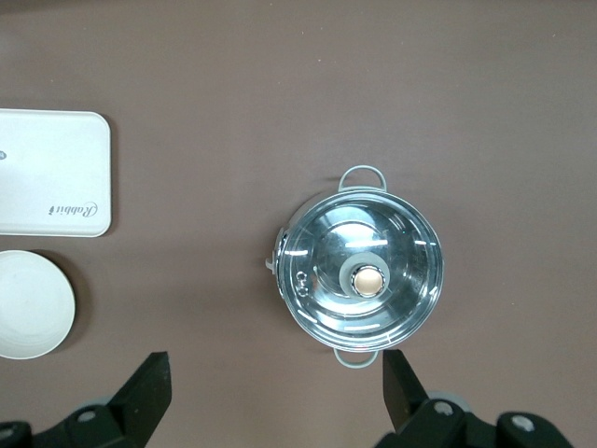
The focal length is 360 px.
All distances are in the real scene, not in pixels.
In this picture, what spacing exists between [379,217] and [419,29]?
1.119ft

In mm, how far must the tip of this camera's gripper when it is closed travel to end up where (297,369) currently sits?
555

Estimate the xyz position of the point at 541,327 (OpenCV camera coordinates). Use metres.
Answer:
(0.454, 0.192, 0.674)

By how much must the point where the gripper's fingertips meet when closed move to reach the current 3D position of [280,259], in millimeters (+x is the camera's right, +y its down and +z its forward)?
(-20, -9, 374)

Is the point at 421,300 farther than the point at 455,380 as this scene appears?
No

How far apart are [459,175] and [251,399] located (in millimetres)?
567

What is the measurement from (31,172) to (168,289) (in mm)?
320

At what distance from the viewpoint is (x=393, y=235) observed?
595 mm

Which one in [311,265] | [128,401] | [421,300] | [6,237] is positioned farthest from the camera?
[6,237]

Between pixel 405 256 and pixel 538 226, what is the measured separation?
27.8cm

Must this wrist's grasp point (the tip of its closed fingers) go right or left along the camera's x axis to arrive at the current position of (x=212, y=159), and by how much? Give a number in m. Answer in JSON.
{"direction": "left", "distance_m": 0.147}

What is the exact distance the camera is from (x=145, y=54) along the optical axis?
2.056 ft

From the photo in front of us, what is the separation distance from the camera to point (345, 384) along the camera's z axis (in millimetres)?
680

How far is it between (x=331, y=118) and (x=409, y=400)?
0.58m

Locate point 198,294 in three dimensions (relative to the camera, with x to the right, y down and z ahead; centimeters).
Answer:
(-18.9, 12.7, 66.4)

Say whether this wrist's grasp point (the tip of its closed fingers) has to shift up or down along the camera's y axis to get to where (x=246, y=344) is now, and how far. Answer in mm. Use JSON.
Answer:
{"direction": "down", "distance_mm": 163}

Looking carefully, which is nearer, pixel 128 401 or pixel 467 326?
pixel 128 401

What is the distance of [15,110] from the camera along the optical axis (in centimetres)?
62.8

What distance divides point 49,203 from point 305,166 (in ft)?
1.52

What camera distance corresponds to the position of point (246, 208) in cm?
65.1

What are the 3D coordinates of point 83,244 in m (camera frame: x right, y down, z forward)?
(-0.397, 0.034, 0.654)

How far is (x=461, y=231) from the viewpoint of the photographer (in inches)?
25.92

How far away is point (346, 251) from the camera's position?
62.3cm

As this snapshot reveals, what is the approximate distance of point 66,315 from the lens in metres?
0.66

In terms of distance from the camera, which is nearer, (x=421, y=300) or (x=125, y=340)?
(x=421, y=300)

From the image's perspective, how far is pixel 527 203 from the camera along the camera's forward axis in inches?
25.78

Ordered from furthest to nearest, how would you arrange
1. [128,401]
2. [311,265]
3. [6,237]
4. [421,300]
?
[6,237] > [311,265] > [421,300] > [128,401]
